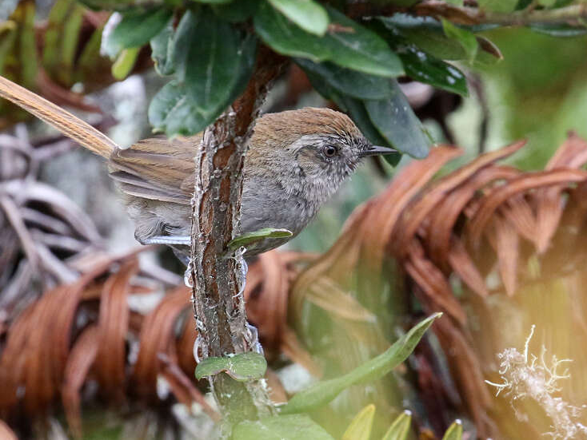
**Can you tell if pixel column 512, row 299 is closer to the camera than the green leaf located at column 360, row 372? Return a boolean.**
false

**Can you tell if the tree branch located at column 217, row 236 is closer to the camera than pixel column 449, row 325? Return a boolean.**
true

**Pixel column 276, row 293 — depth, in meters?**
0.511 meters

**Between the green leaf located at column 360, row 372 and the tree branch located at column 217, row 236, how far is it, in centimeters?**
6.6 centimeters

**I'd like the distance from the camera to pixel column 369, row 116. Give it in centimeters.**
34.5 centimeters

